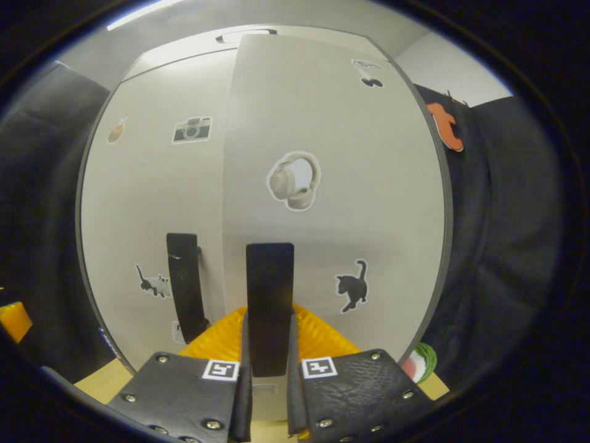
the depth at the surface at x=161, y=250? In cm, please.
About 17 cm from the camera.
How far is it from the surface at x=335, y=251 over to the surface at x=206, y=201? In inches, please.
Close to 5 in.
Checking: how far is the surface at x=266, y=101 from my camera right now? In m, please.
It's 0.17 m away.
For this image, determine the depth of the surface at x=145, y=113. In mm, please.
I'd estimate 161 mm.
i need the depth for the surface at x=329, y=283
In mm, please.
The camera is 177 mm from the surface at x=329, y=283.
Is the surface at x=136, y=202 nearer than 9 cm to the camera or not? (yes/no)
No.
